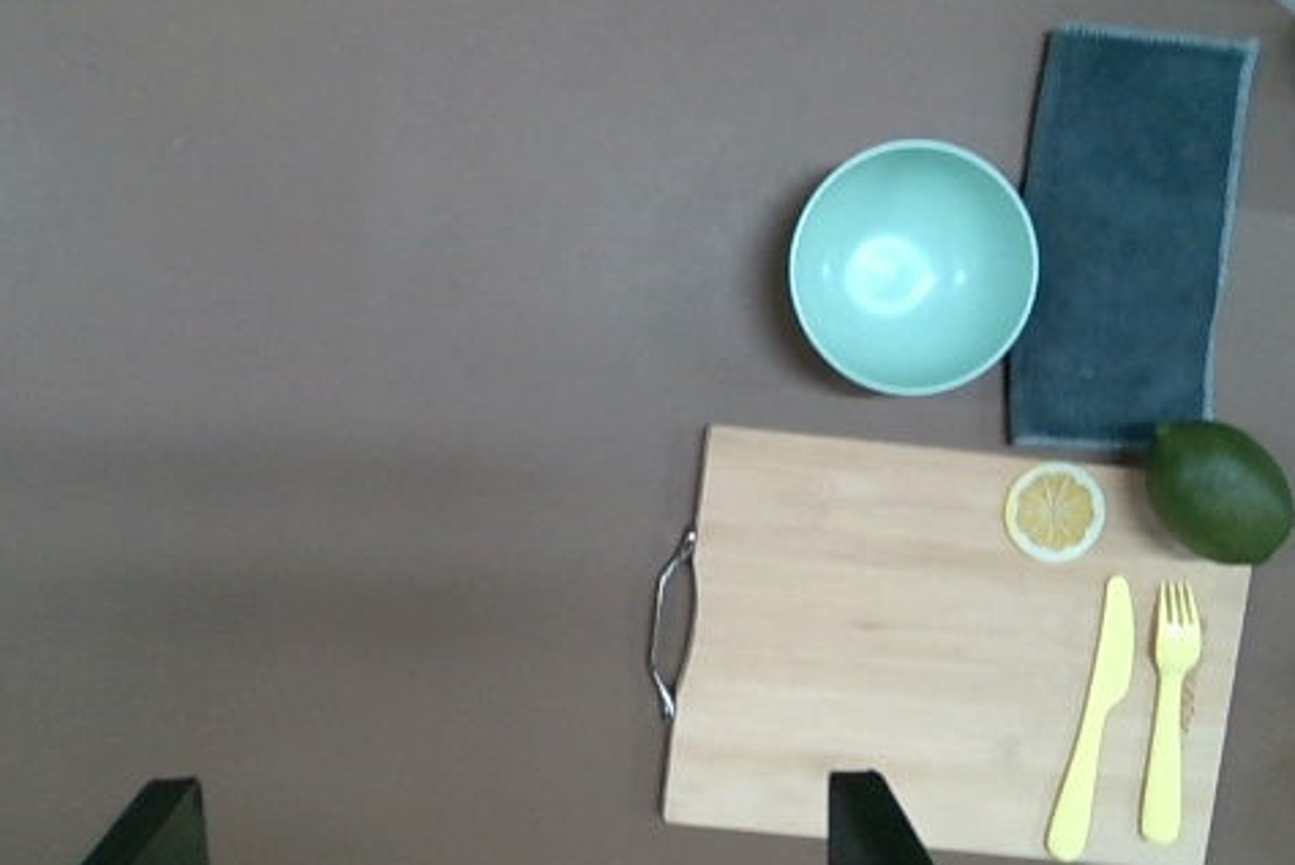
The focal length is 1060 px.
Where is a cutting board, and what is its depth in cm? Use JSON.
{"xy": [876, 631], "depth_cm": 60.9}
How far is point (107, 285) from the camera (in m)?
0.600
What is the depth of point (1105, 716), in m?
0.614
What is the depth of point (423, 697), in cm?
62.0
